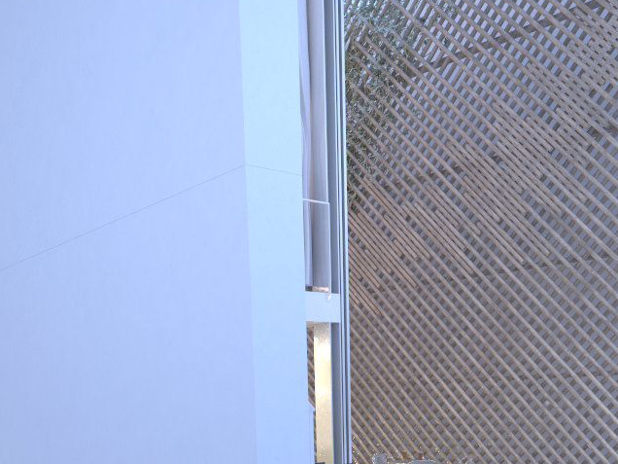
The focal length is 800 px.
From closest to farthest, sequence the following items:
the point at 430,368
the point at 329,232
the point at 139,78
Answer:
the point at 139,78 < the point at 329,232 < the point at 430,368

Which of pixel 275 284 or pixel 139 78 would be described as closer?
pixel 275 284

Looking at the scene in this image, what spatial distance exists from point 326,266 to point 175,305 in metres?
2.49

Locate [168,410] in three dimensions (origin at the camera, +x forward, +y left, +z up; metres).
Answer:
(2.56, 0.45, -0.54)

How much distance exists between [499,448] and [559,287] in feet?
3.97

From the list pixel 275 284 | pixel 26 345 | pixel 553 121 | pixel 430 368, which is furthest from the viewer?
pixel 553 121

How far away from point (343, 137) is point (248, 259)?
3007 millimetres

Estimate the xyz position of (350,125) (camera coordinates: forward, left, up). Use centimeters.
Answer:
(746, -34, 79)

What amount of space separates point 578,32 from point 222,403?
6.04 metres

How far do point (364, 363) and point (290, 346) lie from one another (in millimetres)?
6746

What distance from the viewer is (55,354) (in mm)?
3263

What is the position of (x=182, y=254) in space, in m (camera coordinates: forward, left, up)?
(2.55, 0.38, -0.07)

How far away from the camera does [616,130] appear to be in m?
5.89

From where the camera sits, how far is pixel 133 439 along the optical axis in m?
2.74

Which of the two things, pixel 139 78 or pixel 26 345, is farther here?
pixel 26 345

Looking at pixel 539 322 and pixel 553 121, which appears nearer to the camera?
pixel 539 322

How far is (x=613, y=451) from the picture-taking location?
538cm

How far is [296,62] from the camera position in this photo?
2496mm

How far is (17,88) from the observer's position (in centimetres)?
358

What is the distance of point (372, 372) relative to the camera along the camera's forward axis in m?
7.01

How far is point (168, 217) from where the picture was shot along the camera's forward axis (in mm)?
2622

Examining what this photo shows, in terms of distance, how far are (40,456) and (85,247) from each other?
3.23 ft

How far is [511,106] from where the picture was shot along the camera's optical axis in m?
6.47
